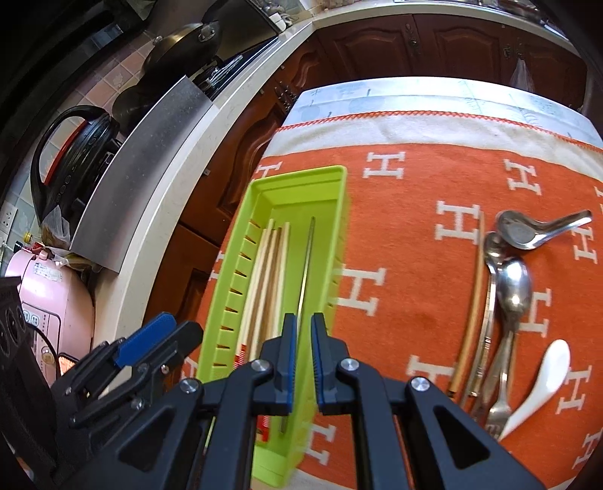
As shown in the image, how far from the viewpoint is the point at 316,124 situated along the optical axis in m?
0.322

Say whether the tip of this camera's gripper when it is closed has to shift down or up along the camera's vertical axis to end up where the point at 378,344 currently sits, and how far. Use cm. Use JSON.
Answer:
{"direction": "down", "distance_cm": 3.5}

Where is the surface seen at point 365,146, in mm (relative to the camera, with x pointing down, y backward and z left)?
(-145, -263, -81)

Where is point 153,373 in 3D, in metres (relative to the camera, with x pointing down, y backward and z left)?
(0.060, -0.092, 0.078)

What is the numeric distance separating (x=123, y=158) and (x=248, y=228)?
0.227 metres

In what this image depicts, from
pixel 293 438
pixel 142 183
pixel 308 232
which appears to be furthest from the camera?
pixel 142 183

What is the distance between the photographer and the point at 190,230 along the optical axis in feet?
1.080

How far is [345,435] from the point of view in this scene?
156mm

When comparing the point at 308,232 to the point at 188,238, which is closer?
the point at 308,232

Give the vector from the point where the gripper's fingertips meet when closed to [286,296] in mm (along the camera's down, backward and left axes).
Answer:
(1, -104, 17)

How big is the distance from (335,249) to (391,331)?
0.277 ft

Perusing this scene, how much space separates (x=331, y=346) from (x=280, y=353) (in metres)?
0.022

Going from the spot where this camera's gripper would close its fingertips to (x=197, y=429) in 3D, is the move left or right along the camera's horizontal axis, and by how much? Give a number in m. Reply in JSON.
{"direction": "left", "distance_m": 0.036}

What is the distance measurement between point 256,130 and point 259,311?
1.225ft

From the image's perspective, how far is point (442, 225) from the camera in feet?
0.614

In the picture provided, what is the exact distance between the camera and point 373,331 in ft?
0.605

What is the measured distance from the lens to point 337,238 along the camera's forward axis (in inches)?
7.16

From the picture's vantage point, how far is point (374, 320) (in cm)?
18.8

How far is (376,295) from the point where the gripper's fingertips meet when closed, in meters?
0.092

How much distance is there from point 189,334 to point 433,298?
0.188m

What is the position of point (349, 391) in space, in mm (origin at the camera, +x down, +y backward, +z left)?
(47, -71, -17)

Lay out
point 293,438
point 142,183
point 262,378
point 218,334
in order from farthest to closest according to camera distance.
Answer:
point 142,183
point 218,334
point 293,438
point 262,378

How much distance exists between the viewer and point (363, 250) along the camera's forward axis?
0.710 feet

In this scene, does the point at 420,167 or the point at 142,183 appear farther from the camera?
the point at 142,183

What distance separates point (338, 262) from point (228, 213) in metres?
0.269

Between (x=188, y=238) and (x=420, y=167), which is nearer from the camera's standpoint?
(x=420, y=167)

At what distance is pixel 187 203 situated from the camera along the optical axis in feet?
1.033
